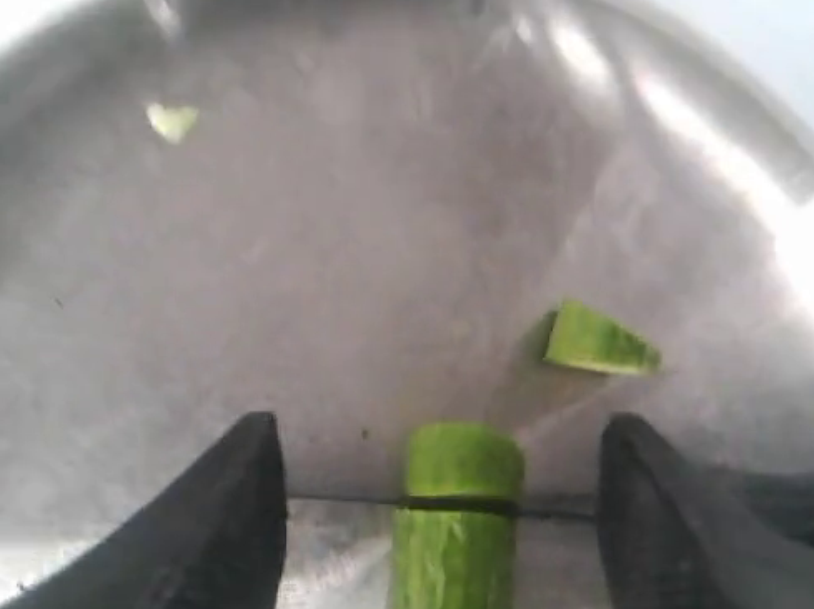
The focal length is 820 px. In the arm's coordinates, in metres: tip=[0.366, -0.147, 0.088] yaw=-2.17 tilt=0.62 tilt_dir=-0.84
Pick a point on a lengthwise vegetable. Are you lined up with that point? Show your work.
Lengthwise vegetable: pixel (453, 574)
Going straight down, the gripper lands at: (389, 466)
Error right in the image: about 0.010 m
Error up in the image: about -0.020 m
Image right, in the arm's axes = (cos(yaw), sin(yaw)) = (cos(-2.17), sin(-2.17)) = (-0.564, -0.826)
Image up, in the arm's axes = (-sin(yaw), cos(yaw)) = (0.826, -0.564)
Move = error right * image right + error up * image up = 0.010 * (-0.564, -0.826) + (-0.020) * (0.826, -0.564) = (-0.022, 0.003) m
Goal = tip + move = (0.366, -0.147) + (-0.022, 0.003) = (0.344, -0.144) m
Length of the move = sqrt((-0.022)^2 + 0.003^2) = 0.022 m
Lined up (within 0.02 m)? 0.022 >= 0.02, so no
